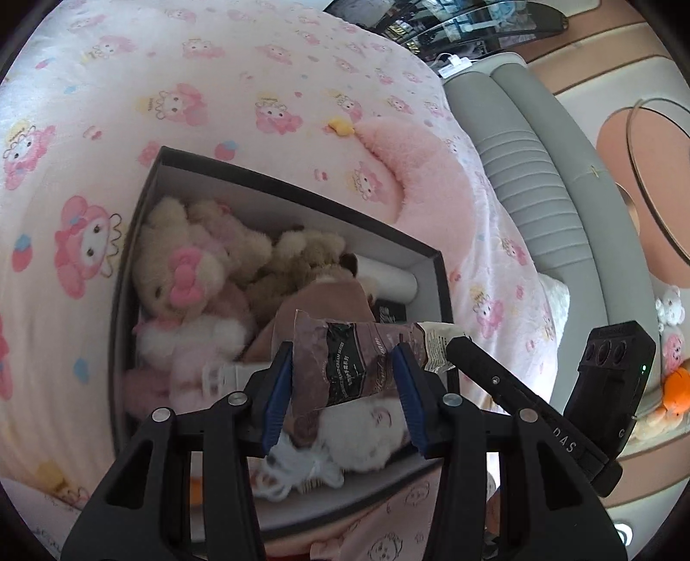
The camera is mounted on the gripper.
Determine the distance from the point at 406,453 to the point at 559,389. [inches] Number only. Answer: 24.8
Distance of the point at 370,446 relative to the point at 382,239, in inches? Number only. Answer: 7.5
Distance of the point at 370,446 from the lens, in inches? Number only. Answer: 6.6
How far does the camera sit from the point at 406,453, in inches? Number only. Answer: 9.1
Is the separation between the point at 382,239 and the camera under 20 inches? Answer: Yes
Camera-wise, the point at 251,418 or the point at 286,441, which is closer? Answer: point at 251,418
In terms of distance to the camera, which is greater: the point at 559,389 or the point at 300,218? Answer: point at 559,389
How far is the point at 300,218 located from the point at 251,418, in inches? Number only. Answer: 6.7
